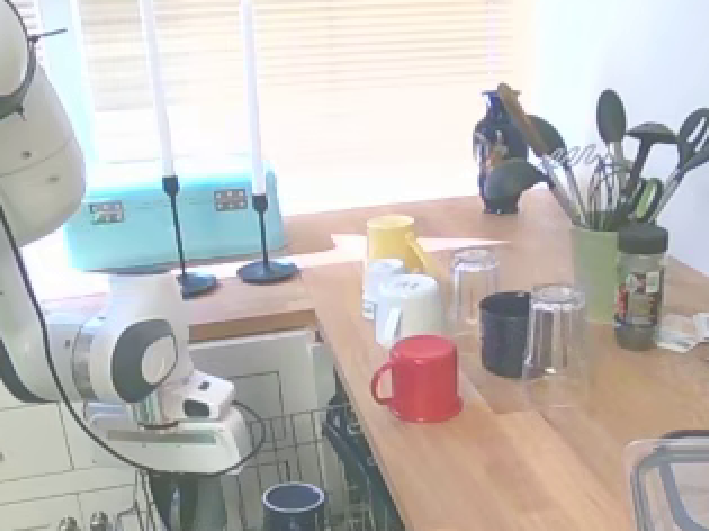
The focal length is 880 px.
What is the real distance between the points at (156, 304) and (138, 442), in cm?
19.6
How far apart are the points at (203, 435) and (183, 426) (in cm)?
2.6
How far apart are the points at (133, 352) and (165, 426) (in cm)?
16.5
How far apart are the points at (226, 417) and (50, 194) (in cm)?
36.6
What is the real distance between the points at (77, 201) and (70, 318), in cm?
19.2
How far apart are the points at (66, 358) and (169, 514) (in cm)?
28.9
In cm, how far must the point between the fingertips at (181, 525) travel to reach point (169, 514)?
2.6
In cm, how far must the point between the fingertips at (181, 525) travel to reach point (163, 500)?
4.6
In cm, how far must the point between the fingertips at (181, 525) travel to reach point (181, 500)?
4.7
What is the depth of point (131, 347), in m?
0.91
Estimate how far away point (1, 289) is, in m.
0.87
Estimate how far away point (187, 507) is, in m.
1.11
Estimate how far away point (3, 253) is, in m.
0.83
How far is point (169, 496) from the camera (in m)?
1.11
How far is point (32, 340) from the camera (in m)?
0.92
